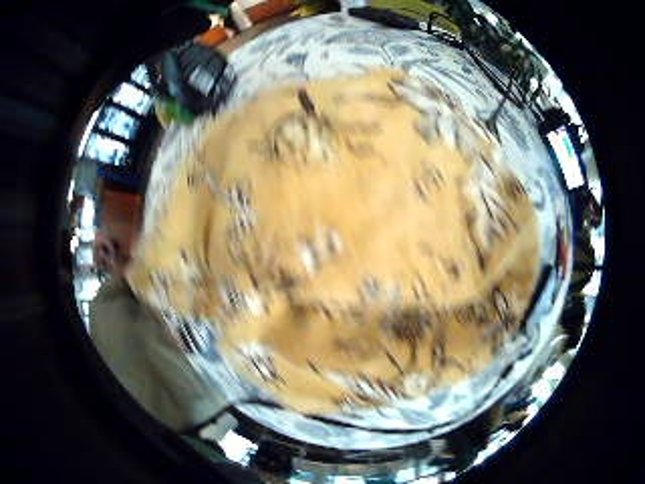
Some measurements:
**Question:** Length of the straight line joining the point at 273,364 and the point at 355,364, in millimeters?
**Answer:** 67mm

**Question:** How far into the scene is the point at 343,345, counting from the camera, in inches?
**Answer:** 3.1in

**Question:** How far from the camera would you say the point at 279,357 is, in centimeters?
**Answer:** 8.9cm

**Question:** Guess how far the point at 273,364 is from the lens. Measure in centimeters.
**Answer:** 9.1cm

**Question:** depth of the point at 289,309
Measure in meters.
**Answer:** 0.095m

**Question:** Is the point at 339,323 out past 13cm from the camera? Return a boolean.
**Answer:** false

